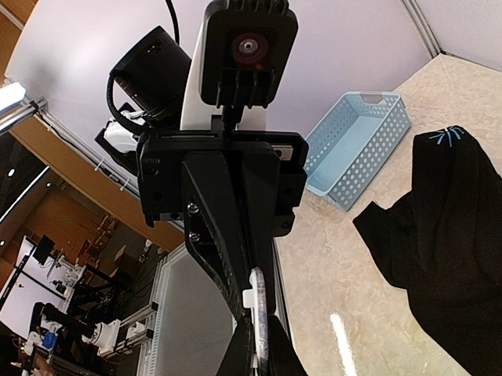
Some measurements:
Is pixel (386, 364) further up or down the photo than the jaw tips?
Down.

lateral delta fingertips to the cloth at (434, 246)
8.8 inches right.

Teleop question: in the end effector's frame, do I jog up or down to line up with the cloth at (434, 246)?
Down.

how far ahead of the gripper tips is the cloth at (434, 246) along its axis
6.1 inches.

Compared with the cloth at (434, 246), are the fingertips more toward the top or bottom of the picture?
Bottom.

